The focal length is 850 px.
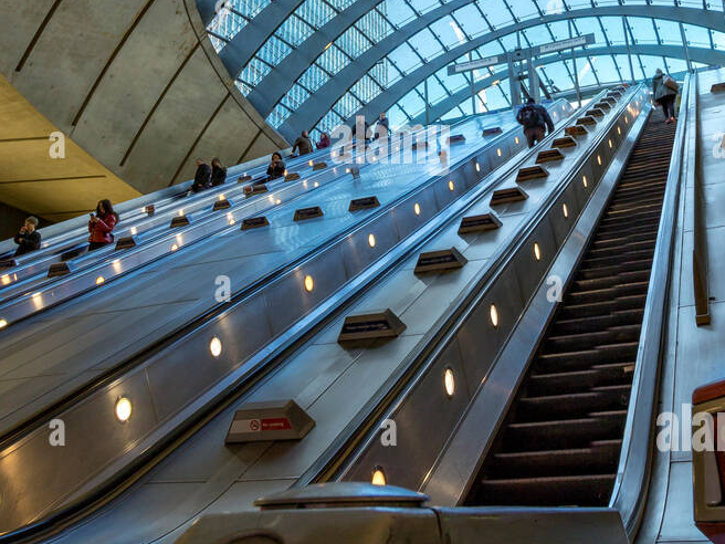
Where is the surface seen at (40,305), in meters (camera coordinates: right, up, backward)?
(-3.83, -0.38, -10.30)

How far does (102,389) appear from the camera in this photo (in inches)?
246

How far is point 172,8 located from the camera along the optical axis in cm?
2061

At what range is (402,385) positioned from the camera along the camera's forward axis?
552cm

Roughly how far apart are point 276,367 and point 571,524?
4575 mm

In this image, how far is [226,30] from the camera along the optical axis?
28.0 meters

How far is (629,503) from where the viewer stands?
3.95 metres

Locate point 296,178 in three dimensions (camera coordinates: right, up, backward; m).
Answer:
(-1.44, 2.07, -18.60)

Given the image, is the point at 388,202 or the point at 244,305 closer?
the point at 244,305

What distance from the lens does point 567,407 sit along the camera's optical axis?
605cm

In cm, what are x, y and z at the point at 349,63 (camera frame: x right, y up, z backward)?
(-58, 971, -3880)

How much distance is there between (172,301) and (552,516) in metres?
7.06

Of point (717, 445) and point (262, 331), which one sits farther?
point (262, 331)

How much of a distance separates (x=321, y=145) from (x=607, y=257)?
61.6ft

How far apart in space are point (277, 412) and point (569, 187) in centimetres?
710

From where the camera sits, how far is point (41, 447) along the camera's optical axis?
225 inches

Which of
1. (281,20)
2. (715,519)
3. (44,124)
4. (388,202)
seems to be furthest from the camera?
(281,20)

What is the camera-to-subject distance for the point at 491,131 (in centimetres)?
2526

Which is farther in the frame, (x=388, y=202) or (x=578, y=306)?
(x=388, y=202)

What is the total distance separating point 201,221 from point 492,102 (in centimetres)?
3636

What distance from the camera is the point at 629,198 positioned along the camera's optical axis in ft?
42.8

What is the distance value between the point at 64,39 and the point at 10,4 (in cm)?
201

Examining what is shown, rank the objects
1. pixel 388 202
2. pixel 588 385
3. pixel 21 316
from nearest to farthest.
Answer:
pixel 588 385
pixel 21 316
pixel 388 202
